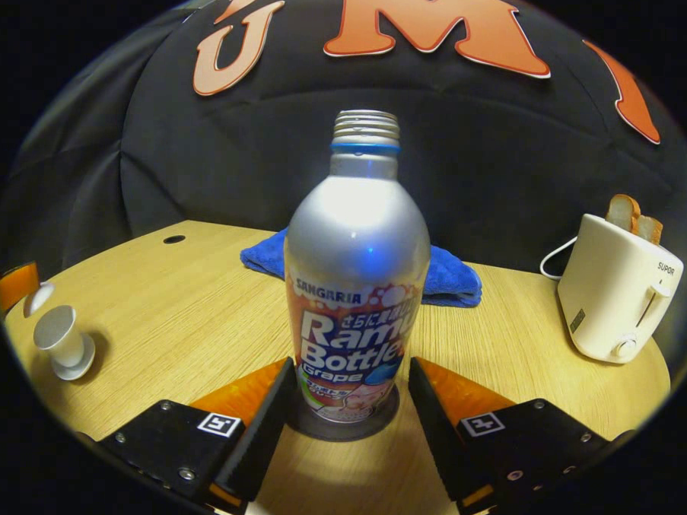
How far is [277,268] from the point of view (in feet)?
0.995

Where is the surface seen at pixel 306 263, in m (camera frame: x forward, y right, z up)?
(0.082, -0.013, -0.002)

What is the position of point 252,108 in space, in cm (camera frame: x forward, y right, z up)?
(37.8, -18.6, 34.1)

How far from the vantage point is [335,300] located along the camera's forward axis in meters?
0.081

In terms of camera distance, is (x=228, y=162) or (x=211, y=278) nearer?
(x=211, y=278)

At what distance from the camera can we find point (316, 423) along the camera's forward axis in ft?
0.392

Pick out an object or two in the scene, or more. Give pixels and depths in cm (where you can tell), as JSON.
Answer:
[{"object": "blue cloth", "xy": [451, 278], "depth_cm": 26.1}, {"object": "open white teacup", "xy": [56, 330]}, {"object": "dark round coaster", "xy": [341, 429], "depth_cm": 11.7}, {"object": "white toaster", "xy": [615, 300]}, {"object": "silver water bottle", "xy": [356, 284]}, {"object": "lid", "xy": [38, 298]}]

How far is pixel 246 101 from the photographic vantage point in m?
0.374

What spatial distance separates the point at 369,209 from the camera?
0.078 metres

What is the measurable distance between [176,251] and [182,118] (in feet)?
1.222

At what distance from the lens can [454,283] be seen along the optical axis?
255 millimetres

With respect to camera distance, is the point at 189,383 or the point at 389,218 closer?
the point at 389,218

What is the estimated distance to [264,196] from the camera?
47.8 cm

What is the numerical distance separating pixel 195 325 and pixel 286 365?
145 millimetres

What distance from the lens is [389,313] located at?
0.084 meters

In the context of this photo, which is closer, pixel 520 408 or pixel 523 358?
pixel 520 408

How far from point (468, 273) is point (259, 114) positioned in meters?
0.479
